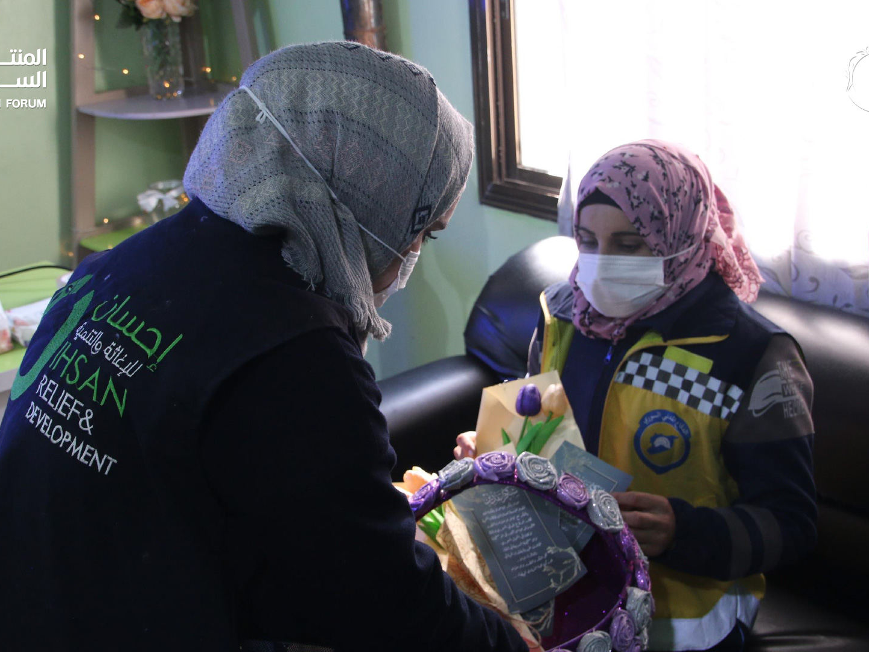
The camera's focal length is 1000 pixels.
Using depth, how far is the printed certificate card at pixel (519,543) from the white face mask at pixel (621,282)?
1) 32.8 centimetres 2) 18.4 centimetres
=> 1)
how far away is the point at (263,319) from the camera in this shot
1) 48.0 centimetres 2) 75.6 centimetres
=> 2)
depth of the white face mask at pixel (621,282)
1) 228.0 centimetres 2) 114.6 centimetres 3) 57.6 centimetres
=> 2)
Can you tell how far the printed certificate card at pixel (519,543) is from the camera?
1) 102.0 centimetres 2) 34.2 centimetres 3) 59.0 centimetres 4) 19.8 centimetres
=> 1)
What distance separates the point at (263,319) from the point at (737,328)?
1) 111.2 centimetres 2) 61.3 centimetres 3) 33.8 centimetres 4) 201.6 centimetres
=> 2)
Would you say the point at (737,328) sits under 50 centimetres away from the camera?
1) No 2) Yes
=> 1)
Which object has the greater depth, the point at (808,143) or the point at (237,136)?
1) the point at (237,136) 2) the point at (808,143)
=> 2)
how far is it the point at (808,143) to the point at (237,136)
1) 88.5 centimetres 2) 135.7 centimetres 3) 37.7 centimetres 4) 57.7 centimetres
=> 1)
